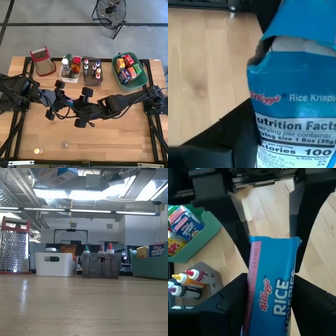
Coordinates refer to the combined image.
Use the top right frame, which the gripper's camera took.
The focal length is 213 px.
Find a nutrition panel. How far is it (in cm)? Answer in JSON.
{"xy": [293, 131], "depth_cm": 7.7}
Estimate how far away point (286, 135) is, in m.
0.079
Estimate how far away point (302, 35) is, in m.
0.064
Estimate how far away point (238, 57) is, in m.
0.452
